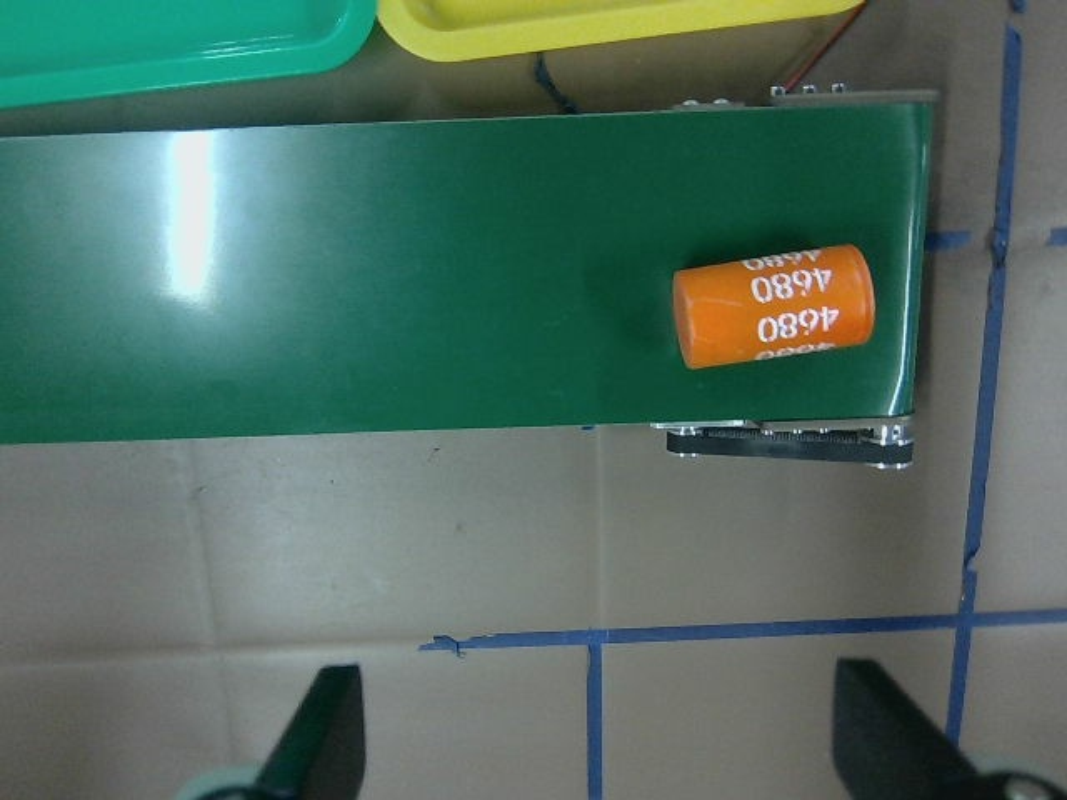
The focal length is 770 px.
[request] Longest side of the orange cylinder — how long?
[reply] 9.2 centimetres
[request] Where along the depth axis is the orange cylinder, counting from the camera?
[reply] 35.4 centimetres
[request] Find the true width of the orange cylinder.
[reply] 4.7 centimetres
